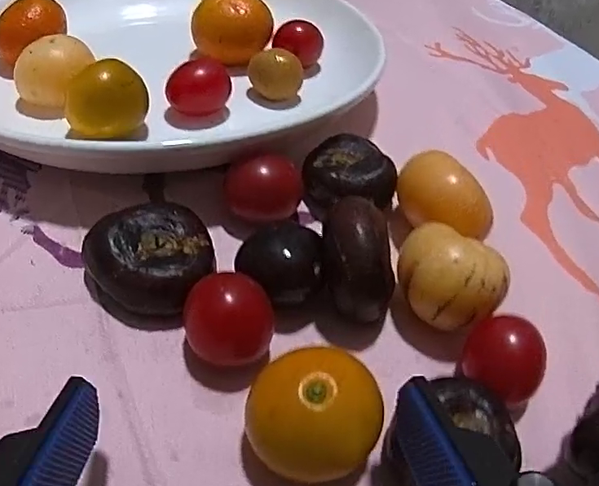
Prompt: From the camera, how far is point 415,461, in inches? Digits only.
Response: 4.1

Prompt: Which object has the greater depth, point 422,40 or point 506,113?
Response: point 422,40

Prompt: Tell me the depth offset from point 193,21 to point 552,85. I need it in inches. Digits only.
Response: 3.4

